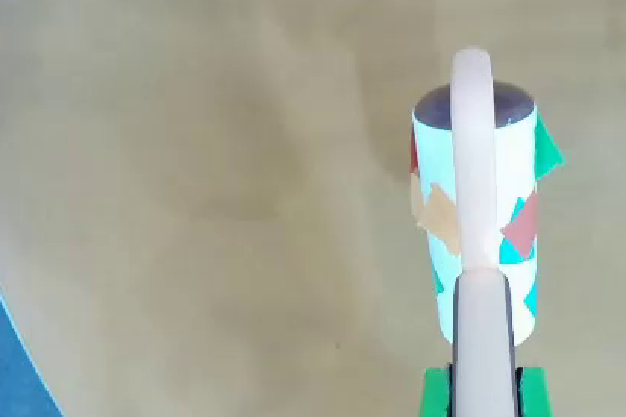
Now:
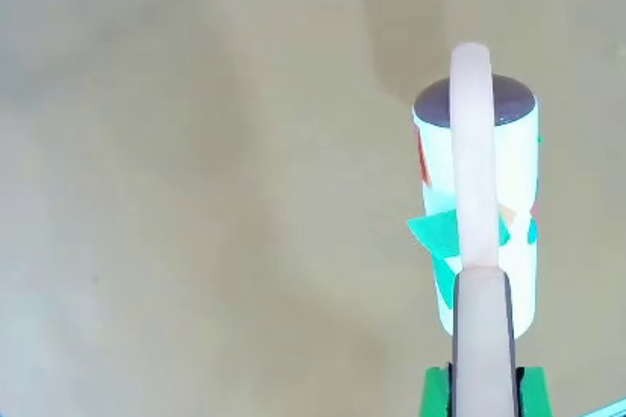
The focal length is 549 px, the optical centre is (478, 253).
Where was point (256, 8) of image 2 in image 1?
[587, 113]
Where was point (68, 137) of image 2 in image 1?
[375, 191]
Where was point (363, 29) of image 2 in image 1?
out of view
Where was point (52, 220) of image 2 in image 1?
[313, 277]
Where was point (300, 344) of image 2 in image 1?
hidden
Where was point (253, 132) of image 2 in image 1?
[548, 220]
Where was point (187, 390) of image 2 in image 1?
out of view
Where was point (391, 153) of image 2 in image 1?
out of view
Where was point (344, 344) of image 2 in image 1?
hidden
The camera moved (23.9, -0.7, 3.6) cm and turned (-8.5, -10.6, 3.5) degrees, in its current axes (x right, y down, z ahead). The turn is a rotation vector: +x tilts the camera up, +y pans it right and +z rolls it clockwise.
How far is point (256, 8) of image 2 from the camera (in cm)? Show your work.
Same point in image 1: (587, 113)
Lens distortion: too large to triangulate
Depth by eye ≈ 26.0 cm
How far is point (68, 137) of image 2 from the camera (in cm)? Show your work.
Same point in image 1: (375, 191)
Lens distortion: too large to triangulate
Depth by eye ≈ 25.8 cm
